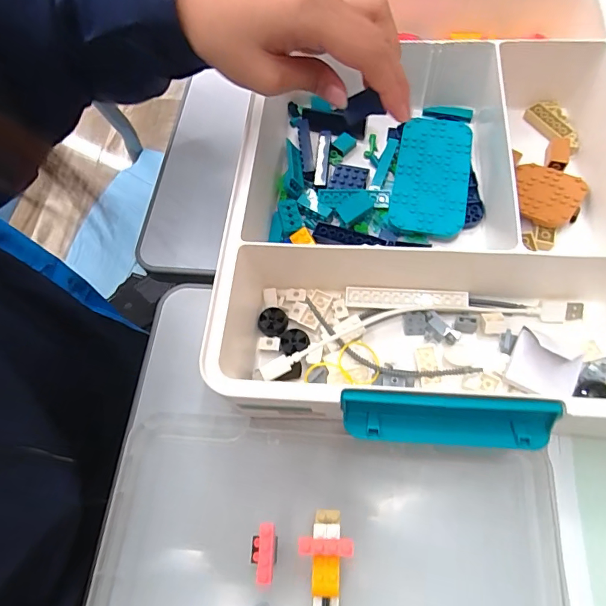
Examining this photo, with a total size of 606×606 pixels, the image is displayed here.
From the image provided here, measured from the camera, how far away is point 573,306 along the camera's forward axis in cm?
31.3

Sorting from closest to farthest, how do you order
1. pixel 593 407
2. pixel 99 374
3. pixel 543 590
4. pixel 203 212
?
pixel 593 407, pixel 543 590, pixel 99 374, pixel 203 212

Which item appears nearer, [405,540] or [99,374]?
[405,540]

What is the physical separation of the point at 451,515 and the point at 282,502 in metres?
0.117

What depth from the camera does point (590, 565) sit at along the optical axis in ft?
0.843

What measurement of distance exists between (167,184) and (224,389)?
254 mm

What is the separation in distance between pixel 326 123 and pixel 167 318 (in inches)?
9.22

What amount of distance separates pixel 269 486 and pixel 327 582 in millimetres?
78

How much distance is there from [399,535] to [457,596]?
0.161 ft

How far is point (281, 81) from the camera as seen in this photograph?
27.3 centimetres

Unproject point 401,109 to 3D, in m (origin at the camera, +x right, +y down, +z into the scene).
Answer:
(0.062, -0.119, 0.268)

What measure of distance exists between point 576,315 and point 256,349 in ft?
0.811

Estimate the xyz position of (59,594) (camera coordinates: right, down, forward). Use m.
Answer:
(-0.144, 0.174, 0.261)

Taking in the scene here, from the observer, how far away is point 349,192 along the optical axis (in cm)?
37.7

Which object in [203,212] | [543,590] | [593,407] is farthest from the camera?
[203,212]

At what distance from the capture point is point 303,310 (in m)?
0.344

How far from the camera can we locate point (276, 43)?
252mm

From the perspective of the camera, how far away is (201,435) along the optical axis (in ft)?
1.047

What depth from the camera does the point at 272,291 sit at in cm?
34.9

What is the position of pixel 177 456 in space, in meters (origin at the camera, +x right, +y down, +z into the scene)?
(-0.090, 0.112, 0.315)

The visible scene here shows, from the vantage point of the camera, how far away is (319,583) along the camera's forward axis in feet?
0.811

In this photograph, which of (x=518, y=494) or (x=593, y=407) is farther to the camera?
(x=518, y=494)
